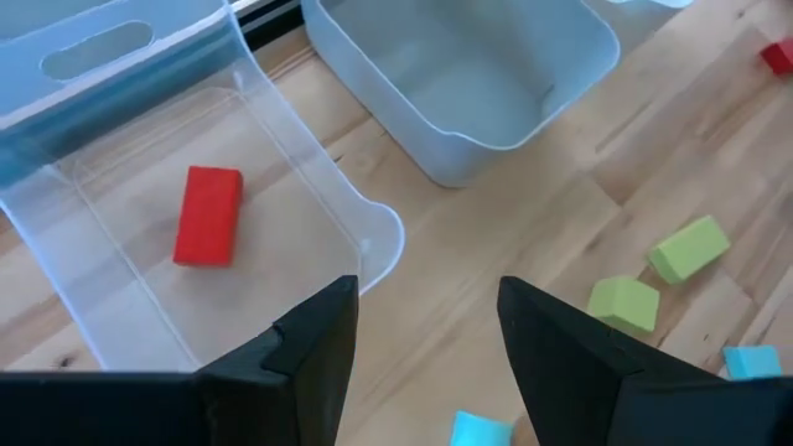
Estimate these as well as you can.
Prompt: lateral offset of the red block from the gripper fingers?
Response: Left 5.0 inches

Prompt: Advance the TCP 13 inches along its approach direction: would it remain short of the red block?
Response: No

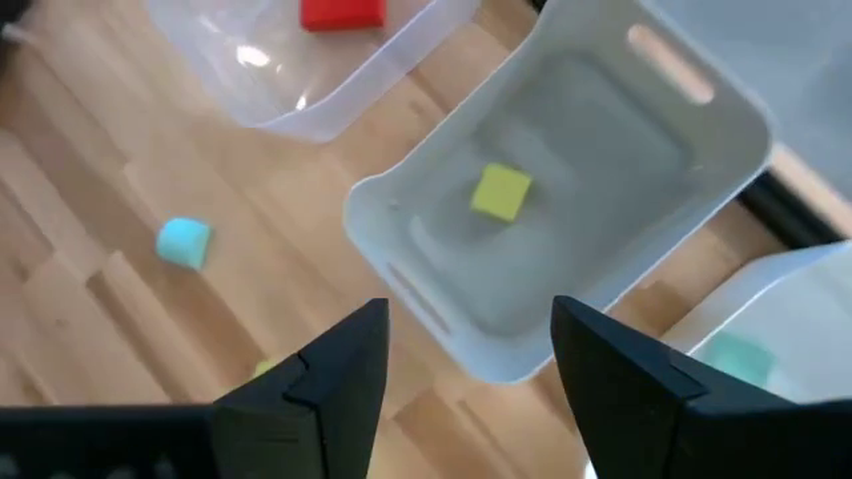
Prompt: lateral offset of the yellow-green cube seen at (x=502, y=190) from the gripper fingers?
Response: Right 1.3 inches

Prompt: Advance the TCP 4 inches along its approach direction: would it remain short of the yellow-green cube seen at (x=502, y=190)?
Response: Yes

